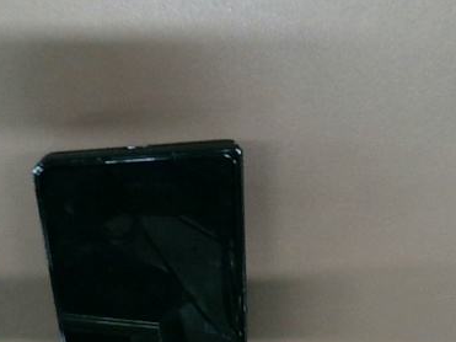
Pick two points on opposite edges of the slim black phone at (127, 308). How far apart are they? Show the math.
Actual size ~ 6.9 cm
Endpoints: (56, 310), (246, 305)
Apparent size = sqrt((246 - 56)**2 + (310 - 305)**2) = 190 px
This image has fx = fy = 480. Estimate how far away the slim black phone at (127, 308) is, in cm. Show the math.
Distance = focal length * actual size / apparent size = 480 * 6.9 / 190 = 17.4 cm
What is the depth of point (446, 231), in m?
0.179
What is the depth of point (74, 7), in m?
0.150
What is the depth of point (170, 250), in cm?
16.5
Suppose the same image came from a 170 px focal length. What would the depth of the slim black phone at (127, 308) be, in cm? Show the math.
Distance = focal length * actual size / apparent size = 170 * 6.9 / 190 = 6.2 cm
